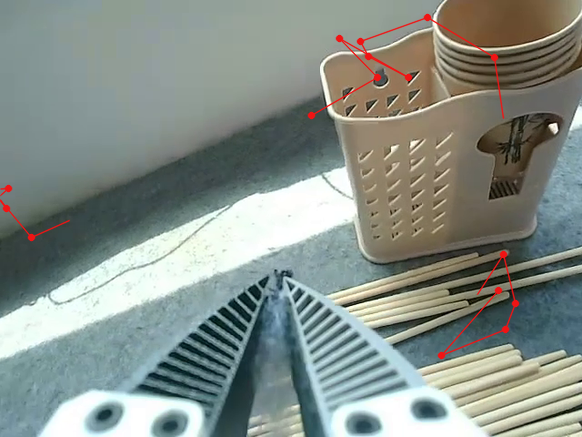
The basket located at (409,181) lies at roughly 0.275 m from the camera.
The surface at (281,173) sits 0.450 m from the camera.
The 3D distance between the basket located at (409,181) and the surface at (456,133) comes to 0.045 m.
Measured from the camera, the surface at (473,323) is 0.300 m away.
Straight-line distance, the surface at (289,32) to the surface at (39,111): 0.270 m.
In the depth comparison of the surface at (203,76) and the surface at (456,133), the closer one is the surface at (456,133).
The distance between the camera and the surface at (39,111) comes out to 0.411 m.
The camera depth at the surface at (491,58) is 0.208 m.
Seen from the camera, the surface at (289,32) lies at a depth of 0.450 m.
